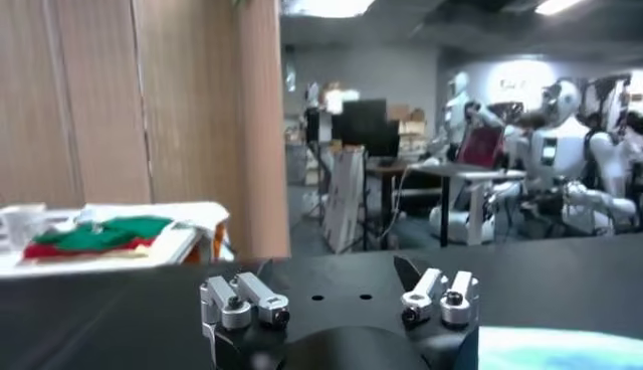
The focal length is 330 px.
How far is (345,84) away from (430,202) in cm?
365.9

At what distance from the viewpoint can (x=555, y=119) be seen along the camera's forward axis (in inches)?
70.52

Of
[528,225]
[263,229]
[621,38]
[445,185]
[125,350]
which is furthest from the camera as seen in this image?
[621,38]

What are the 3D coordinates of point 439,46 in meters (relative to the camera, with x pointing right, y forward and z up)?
(2.268, 6.335, 2.684)

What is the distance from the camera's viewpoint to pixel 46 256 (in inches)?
24.99

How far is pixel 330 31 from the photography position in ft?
21.675

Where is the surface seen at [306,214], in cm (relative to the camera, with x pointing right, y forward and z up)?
(-17.7, 388.0, -33.4)

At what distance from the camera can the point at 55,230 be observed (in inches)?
27.38

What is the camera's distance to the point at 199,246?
114.5cm

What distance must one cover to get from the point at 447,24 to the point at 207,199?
6200 mm

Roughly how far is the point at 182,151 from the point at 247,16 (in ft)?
2.436

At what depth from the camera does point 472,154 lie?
1.923 m

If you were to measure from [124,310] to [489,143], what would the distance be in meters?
1.862

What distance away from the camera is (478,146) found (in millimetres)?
1899

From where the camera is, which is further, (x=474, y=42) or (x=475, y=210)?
(x=474, y=42)

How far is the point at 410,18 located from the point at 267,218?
19.884 feet

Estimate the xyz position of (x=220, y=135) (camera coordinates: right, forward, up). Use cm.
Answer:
(-55.6, 180.7, 27.8)

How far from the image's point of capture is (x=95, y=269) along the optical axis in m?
0.601

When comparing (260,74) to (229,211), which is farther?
(229,211)

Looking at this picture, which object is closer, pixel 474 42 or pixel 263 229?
pixel 263 229

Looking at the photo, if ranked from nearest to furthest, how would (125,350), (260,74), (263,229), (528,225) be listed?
1. (125,350)
2. (260,74)
3. (263,229)
4. (528,225)

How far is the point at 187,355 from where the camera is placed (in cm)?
36.8

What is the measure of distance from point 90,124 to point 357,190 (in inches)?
68.31
